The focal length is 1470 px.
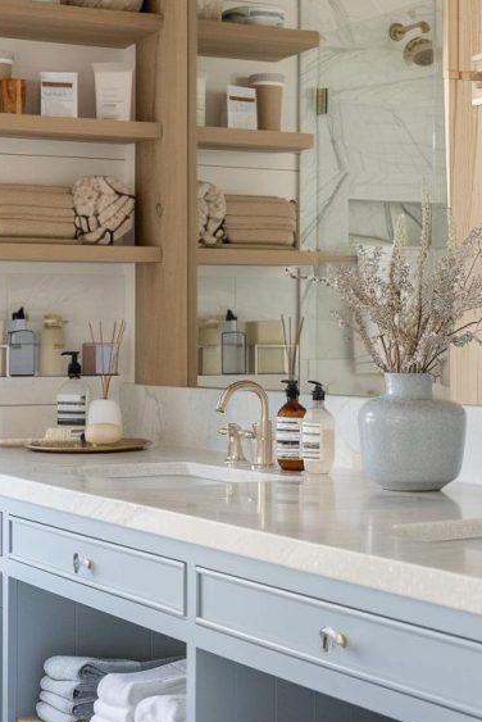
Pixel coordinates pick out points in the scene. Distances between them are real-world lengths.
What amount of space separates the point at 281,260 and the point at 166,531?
1.17m

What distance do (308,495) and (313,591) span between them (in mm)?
568

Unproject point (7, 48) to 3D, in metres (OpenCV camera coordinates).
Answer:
(-0.63, -0.84, 3.96)

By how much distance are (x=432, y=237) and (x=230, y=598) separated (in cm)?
100

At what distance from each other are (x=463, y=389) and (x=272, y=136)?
95cm

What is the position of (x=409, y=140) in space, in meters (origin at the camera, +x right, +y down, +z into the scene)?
(0.34, -0.44, 2.94)

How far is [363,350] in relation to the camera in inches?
121

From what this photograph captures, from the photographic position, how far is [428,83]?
9.46ft

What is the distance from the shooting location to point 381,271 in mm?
3044

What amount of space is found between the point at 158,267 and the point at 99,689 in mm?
1472

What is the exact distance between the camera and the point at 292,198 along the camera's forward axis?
3338 millimetres

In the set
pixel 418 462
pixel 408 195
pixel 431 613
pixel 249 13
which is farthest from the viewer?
pixel 249 13

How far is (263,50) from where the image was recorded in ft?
11.3

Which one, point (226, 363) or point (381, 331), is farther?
point (226, 363)

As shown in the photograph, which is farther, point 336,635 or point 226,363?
point 226,363

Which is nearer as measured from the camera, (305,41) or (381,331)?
(381,331)

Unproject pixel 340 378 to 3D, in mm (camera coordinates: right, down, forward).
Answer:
(213, 38, 3149)

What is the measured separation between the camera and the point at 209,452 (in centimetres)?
357

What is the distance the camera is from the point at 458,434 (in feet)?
8.20

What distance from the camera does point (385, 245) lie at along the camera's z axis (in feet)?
9.95

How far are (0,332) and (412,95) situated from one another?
4.91ft

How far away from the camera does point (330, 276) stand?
2.75m

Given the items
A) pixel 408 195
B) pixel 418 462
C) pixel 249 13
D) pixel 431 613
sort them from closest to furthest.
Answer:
1. pixel 431 613
2. pixel 418 462
3. pixel 408 195
4. pixel 249 13
